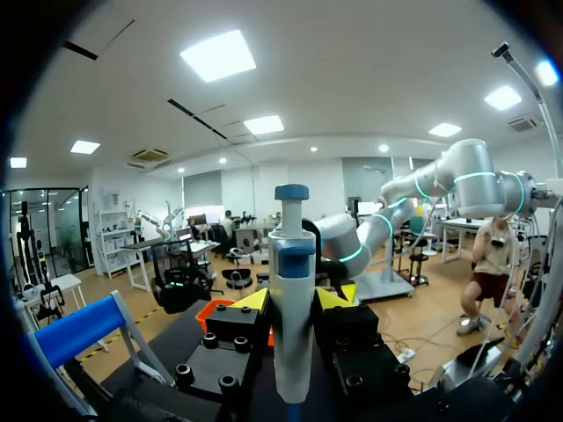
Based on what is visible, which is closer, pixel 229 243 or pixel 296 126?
pixel 296 126

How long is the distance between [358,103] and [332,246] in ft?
9.02

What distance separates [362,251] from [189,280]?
176.3cm

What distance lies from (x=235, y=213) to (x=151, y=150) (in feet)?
10.18

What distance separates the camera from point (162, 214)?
477.7 cm

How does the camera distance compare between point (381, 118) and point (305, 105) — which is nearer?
point (305, 105)

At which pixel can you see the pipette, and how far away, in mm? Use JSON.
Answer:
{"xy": [291, 308], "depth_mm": 108}

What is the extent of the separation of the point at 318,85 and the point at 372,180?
3969 mm

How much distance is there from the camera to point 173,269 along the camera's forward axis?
5.211 feet

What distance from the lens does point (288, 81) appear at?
5.756 feet

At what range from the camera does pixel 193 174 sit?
5.45m

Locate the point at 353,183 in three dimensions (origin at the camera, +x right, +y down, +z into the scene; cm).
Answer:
(185.3, -108.0, 521.2)

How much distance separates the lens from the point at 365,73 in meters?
1.52

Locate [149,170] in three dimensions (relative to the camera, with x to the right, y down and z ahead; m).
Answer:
(-3.761, -1.333, 3.808)

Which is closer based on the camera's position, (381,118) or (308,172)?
(381,118)

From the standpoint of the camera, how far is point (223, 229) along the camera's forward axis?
4.43 metres

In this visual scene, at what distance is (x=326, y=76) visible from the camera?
5.472ft

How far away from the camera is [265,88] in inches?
73.32
